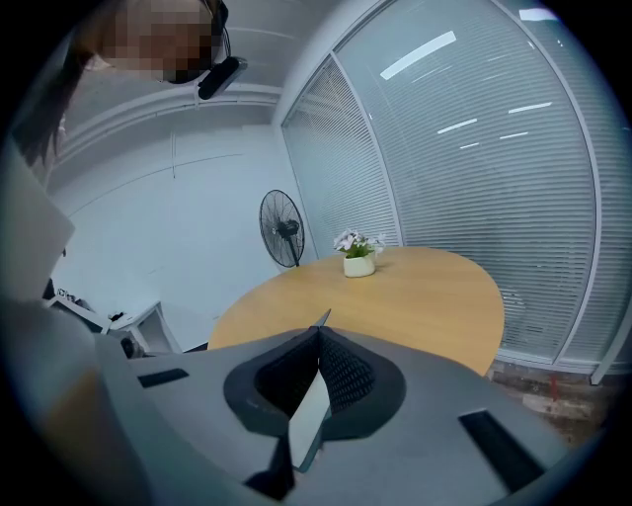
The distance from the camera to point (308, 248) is 1.8 metres.
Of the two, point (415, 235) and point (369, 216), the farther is point (369, 216).
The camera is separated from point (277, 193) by 1.4 metres.
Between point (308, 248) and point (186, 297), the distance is 1.5 metres.
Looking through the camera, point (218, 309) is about 1.4 metres away.
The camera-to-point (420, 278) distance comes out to 0.4 metres.
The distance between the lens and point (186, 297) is 1.3 metres.
